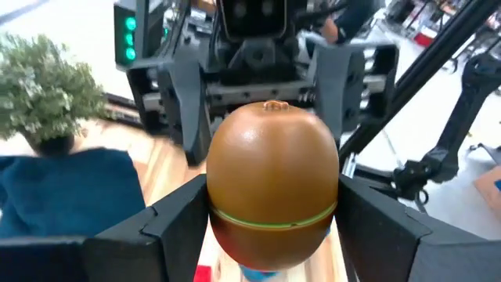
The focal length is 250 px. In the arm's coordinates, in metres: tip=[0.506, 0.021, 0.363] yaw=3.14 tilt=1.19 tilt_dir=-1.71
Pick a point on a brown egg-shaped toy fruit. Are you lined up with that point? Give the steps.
Brown egg-shaped toy fruit: at (274, 160)
Going straight down, the gripper lands at: (275, 187)
Error right in the image ≈ -0.011 m
Error up in the image ≈ -0.010 m, ignoring height (the point only appears above the landing spot because of the viewpoint)
Image right, in the arm's axes = (cos(yaw), sin(yaw)) = (cos(3.14), sin(3.14)) = (-1.000, 0.002)
Image up, in the arm's axes = (-sin(yaw), cos(yaw)) = (-0.002, -1.000)
Move = error right × image right + error up × image up = -0.011 × (-1.000, 0.002) + (-0.010) × (-0.002, -1.000) = (0.011, 0.010) m
New position = tip + move = (0.506, 0.021) + (0.011, 0.010) = (0.517, 0.031) m
Length of the move = √(0.011² + 0.010²) = 0.015 m
Lined up (within 0.02 m)? 0.015 < 0.02, so yes
